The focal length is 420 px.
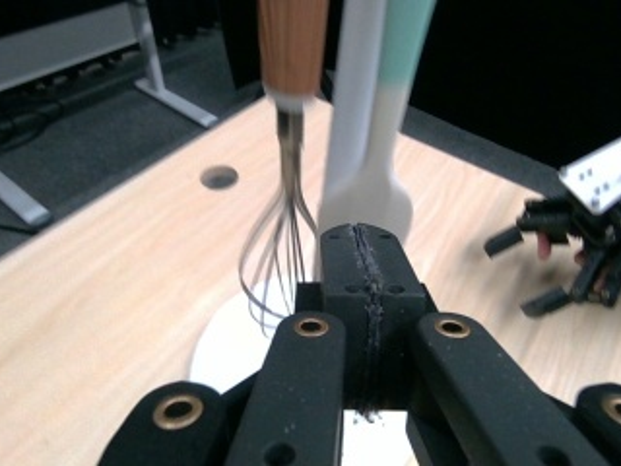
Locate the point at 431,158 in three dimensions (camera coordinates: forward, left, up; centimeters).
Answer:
(60.9, -17.7, 10.9)

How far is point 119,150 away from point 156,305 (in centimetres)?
145.6

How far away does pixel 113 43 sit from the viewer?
1742mm

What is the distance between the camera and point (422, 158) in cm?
60.8

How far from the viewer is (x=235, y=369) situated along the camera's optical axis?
37.6 cm

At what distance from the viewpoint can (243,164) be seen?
58.1 centimetres

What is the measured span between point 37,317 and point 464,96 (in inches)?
55.52

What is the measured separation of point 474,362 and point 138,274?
442 millimetres

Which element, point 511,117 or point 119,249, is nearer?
point 119,249

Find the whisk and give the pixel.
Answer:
(282, 241)

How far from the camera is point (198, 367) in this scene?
375 millimetres

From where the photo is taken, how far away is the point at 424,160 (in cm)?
60.6

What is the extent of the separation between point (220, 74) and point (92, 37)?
0.634 m

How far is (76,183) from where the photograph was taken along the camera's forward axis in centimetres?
155.0

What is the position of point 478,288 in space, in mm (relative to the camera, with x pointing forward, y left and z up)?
(461, -186, -61)

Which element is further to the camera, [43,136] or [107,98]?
[107,98]

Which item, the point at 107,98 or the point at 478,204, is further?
the point at 107,98

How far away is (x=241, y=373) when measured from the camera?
0.374 metres
